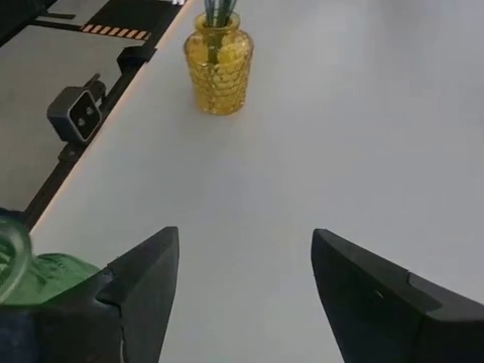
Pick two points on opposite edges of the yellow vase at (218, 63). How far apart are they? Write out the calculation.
Physical size ≈ 9.5 cm
Endpoints: (218, 27), (220, 114)
Apparent size = √((220 − 218)² + (114 − 27)²) = 87 px
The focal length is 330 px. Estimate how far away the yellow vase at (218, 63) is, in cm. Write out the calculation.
Distance = focal length × physical size / apparent size = 330 × 9.5 / 87 = 36.0 cm
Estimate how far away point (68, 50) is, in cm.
202.6
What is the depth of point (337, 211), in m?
0.304
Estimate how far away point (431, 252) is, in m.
0.277
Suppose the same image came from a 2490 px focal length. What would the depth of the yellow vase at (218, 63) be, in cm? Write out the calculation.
Distance = focal length × physical size / apparent size = 2490 × 9.5 / 87 = 271.9 cm
